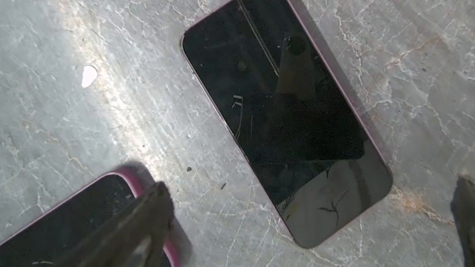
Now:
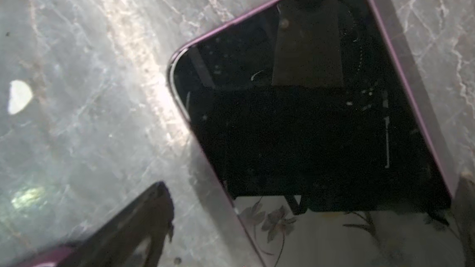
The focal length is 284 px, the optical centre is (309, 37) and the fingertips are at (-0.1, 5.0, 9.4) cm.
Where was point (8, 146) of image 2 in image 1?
[81, 108]
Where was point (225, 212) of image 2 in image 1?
[217, 131]
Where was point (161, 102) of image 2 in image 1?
[175, 65]
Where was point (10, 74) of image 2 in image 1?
[83, 63]
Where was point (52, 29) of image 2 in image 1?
[109, 33]
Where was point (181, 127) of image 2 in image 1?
[186, 78]
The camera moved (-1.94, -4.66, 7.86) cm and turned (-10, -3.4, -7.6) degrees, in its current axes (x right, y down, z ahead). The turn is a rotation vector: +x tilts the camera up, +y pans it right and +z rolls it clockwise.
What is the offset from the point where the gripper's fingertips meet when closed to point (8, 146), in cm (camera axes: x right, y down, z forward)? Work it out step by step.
Match in image 1: (81, 108)
Lens distortion: small
Without the rotation = (81, 108) rotated by (10, 3.4, 7.6) degrees = (108, 28)
Parallax in y = 28 - 146 = -118 px
Pixels from centre = 28 - 37 = -9 px
Depth = (focal length × move down - pixels from centre × move ahead) / parallax = (284 × (-4.66) - (-9) × 7.86) / (-118) = (-1323.44 - (-70.74)) / (-118) = -1252.7 / (-118) = 10.6 cm
Right of the camera ≈ -11.3 cm
Down from the camera ≈ 3.8 cm
From the fingertips = (right, down, depth) - fingertips = (-11.3, 3.8, 10.6) - (-0.1, 5.0, 9.4) = (-11.2, -1.2, 1.2) cm
Between the fingers? no
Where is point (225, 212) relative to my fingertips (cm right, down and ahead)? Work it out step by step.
Match in image 1: (217, 131)
Lens distortion: small
Without the rotation = (217, 131) rotated by (10, 3.4, 7.6) degrees = (231, 66)
Parallax in y = 66 - 212 = -146 px
Pixels from centre = 66 - 37 = 29 px
Depth = (focal length × move down - pixels from centre × move ahead) / parallax = (284 × (-4.66) - 29 × 7.86) / (-146) = (-1323.44 - 227.94) / (-146) = -1551.38 / (-146) = 10.6 cm
Right of the camera ≈ -3.1 cm
Down from the camera ≈ 6.1 cm
From the fingertips = (right, down, depth) - fingertips = (-3.1, 6.1, 10.6) - (-0.1, 5.0, 9.4) = (-3.0, 1.1, 1.2) cm
Between the fingers? maybe
